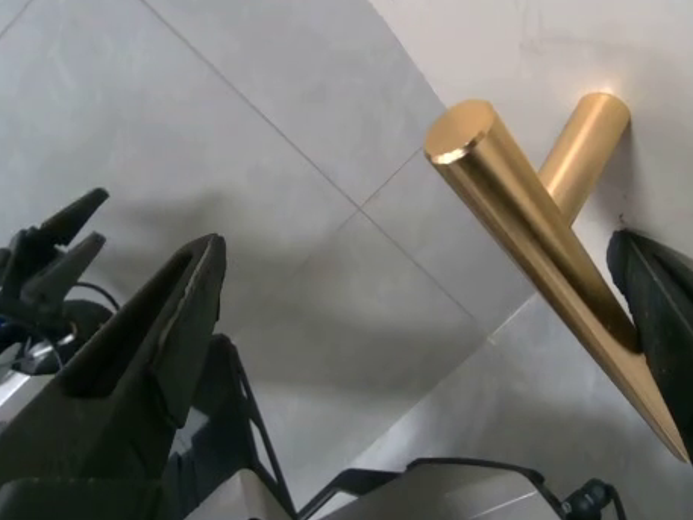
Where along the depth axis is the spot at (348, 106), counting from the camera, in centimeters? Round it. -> Its depth is about 56 centimeters.
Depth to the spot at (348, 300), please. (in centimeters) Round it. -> It's about 74 centimeters away.
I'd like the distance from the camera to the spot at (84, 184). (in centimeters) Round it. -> I'd estimate 54 centimeters.
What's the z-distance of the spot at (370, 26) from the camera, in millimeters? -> It's about 513 millimeters away.
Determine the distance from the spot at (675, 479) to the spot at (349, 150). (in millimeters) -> Approximately 570 millimeters.
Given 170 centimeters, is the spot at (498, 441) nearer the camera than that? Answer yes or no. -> Yes
